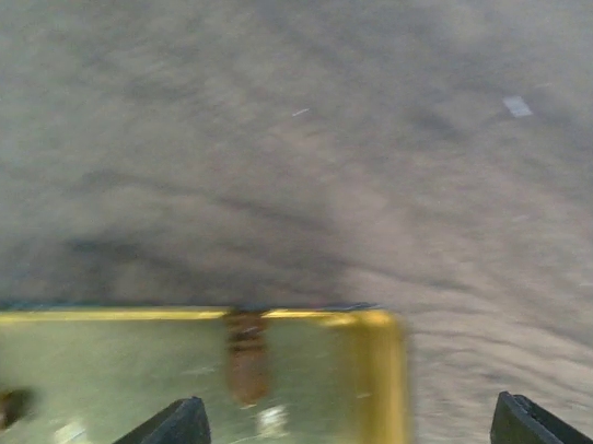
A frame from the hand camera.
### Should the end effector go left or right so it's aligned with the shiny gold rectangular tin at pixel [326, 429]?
Left.

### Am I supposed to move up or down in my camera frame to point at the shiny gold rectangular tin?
Down.

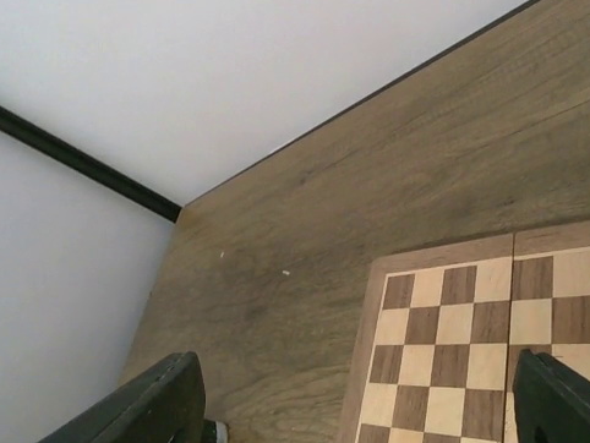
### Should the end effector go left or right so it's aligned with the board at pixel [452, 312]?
Right.

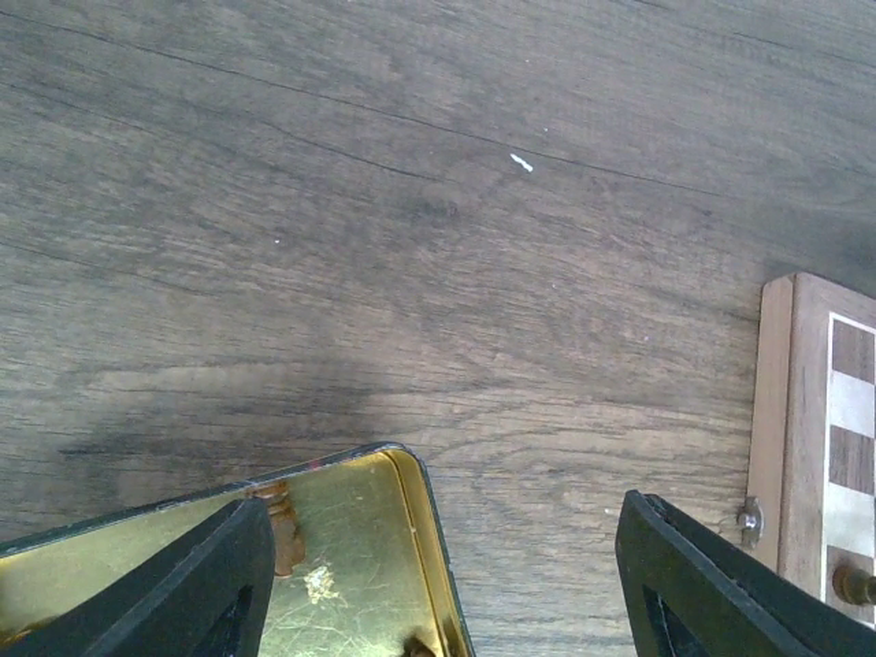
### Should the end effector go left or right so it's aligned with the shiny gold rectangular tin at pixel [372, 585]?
Left.

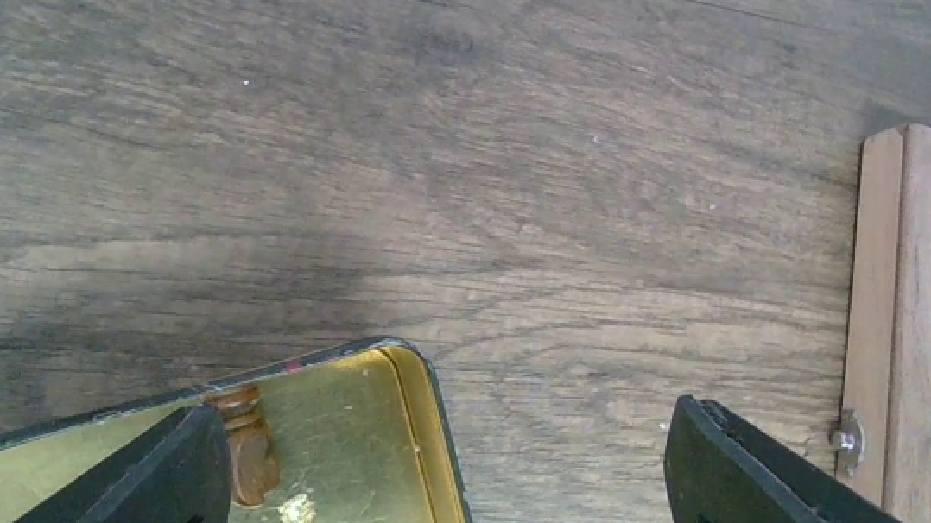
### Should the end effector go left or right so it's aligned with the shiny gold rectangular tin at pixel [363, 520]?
Left.

